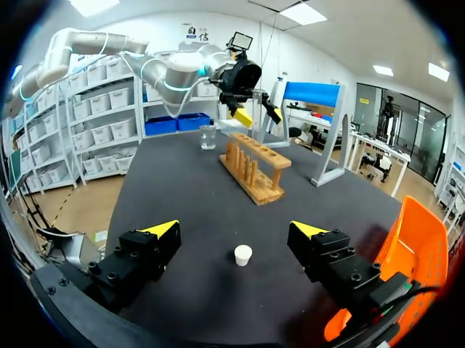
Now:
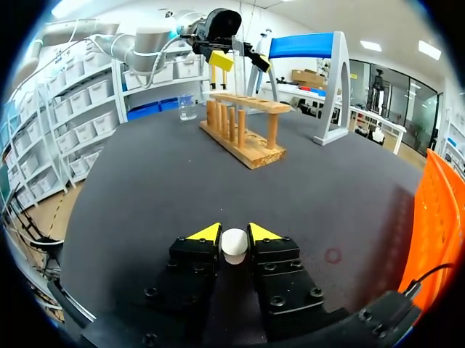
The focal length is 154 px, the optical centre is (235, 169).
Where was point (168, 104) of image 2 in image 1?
[185, 121]
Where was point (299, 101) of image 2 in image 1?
[311, 127]
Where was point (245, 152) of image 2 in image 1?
[254, 192]
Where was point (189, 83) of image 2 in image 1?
[206, 102]
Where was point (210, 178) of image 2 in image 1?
[227, 210]
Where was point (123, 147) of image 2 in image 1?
[151, 168]
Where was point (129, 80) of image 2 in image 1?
[150, 92]
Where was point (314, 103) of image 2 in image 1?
[325, 130]
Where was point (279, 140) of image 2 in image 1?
[281, 182]
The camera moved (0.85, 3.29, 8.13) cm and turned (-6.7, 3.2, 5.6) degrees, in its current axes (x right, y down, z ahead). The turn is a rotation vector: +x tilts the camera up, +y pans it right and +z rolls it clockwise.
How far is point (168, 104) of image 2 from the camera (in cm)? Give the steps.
In image 1: (185, 121)
Lens distortion: too large to triangulate
Depth by eye ≈ 155.6 cm
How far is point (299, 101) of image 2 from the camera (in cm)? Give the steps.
In image 1: (311, 127)
Lens distortion: too large to triangulate
Depth by eye ≈ 300.4 cm
